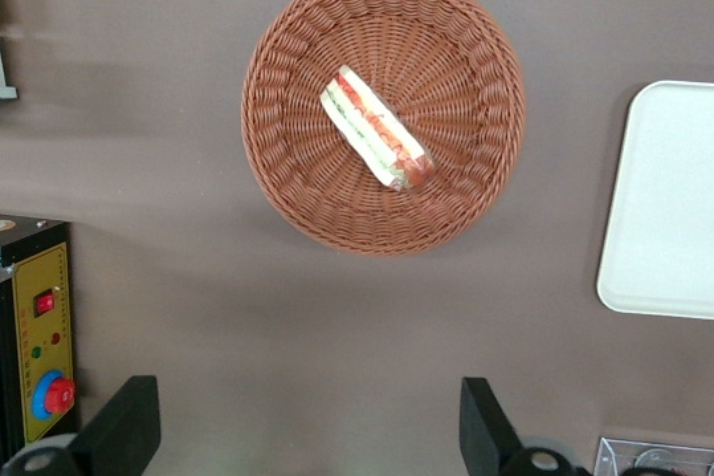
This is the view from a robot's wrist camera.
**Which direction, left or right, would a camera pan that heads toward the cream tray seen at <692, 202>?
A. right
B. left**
A

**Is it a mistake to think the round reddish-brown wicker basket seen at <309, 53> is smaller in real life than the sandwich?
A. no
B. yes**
B

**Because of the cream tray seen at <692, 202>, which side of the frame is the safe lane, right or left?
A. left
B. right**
A

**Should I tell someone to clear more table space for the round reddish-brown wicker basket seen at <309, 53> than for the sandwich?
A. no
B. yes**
B

